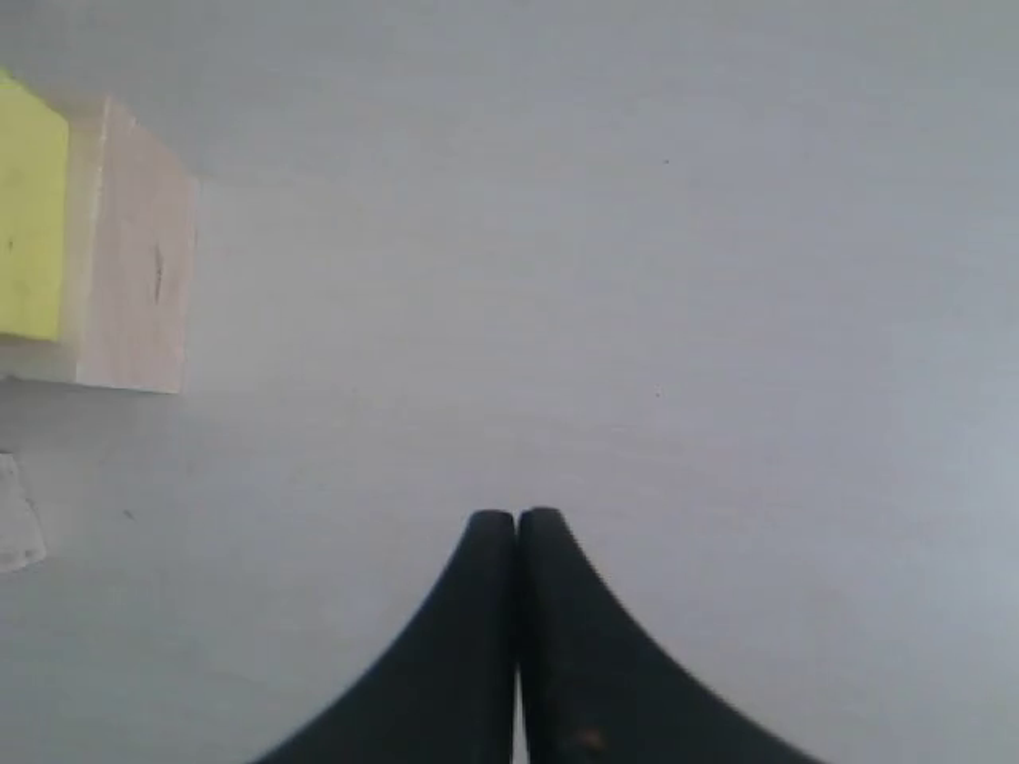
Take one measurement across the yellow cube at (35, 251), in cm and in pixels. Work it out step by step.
Actual size ≈ 5.9 cm
Edges: (35, 96), (35, 339)
Size in pixels = 339 - 96 = 243 px
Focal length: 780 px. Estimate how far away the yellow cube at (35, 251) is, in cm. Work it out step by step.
Depth = focal length * actual size / size in pixels = 780 * 5.9 / 243 = 18.9 cm
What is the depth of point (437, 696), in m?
0.070
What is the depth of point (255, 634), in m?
0.280
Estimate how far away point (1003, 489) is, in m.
0.307
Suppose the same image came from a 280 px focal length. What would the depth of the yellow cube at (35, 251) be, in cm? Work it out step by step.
Depth = focal length * actual size / size in pixels = 280 * 5.9 / 243 = 6.8 cm
